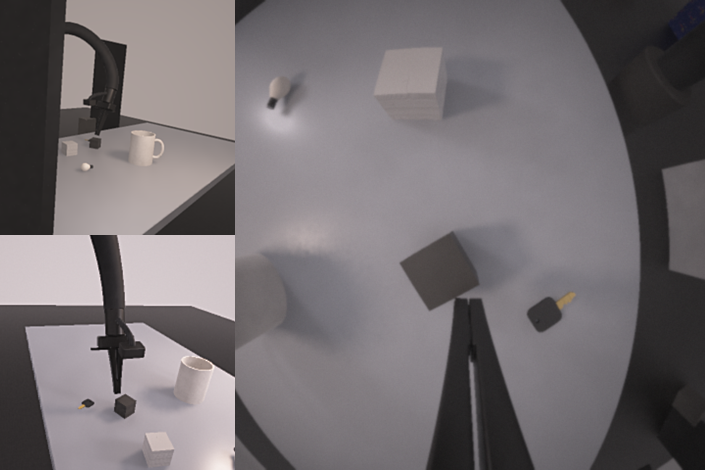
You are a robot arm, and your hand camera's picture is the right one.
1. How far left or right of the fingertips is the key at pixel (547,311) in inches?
2.8 to the right
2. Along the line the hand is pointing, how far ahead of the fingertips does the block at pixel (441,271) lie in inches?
0.6
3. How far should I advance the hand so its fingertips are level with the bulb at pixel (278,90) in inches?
3.9
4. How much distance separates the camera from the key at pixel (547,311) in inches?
6.9
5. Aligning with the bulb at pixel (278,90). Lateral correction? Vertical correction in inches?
7.9 to the left, 7.0 up
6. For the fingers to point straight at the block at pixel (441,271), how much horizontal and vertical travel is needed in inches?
0.6 to the left, 0.7 up
